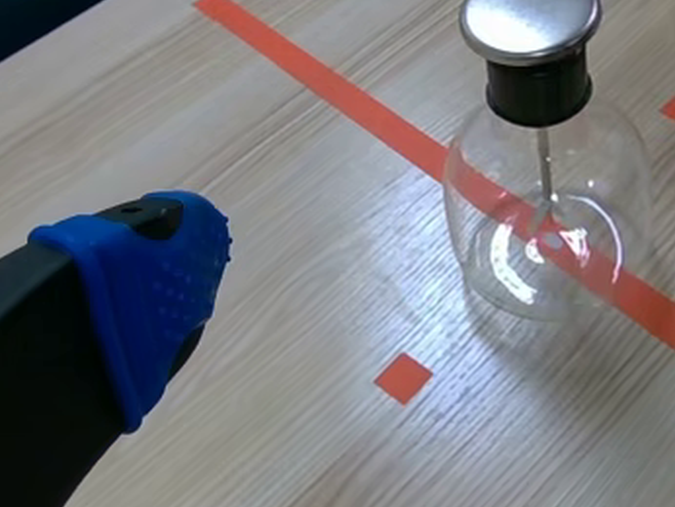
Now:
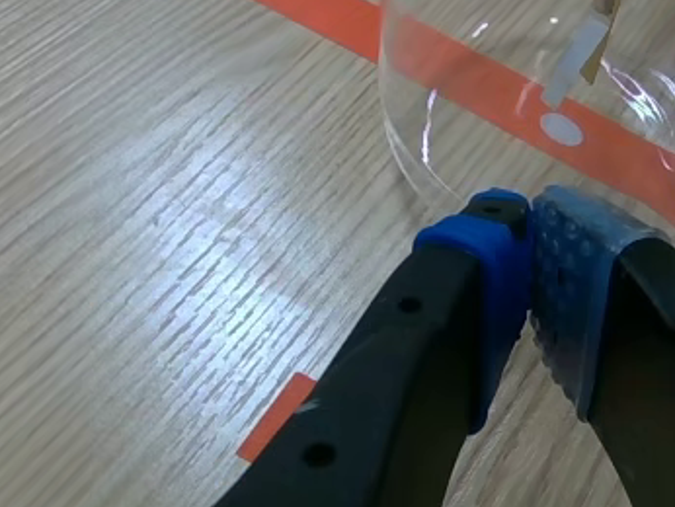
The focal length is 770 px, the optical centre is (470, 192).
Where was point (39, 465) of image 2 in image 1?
[299, 375]
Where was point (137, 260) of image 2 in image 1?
[342, 294]
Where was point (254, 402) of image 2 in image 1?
[383, 362]
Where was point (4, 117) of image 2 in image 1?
[292, 222]
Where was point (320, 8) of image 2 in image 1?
[442, 166]
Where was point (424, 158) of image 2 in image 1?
[476, 254]
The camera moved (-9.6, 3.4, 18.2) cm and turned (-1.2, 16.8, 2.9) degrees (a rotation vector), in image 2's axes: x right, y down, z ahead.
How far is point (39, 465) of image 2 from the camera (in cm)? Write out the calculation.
Same point in image 1: (299, 375)
Lens distortion: small
Without the rotation = (299, 375) rotated by (1.2, -16.8, -2.9) degrees = (50, 394)
Parallax in y = 394 - 465 = -71 px
Pixels from centre = 394 - 192 = 202 px
Depth = (focal length * move down - pixels from centre * move ahead) / parallax = (770 * 3.4 - 202 * 18.2) / (-71) = (2618 - 3676.4) / (-71) = -1058.4 / (-71) = 14.9 cm
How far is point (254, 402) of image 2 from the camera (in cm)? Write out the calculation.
Same point in image 1: (383, 362)
Lens distortion: small
Without the rotation = (383, 362) rotated by (1.2, -16.8, -2.9) degrees = (150, 368)
Parallax in x = 150 - 254 = -104 px
Pixels from centre = 150 - 470 = -320 px
Depth = (focal length * move right - pixels from centre * move ahead) / parallax = (770 * (-9.6) - (-320) * 18.2) / (-104) = (-7392 - (-5824)) / (-104) = -1568 / (-104) = 15.1 cm
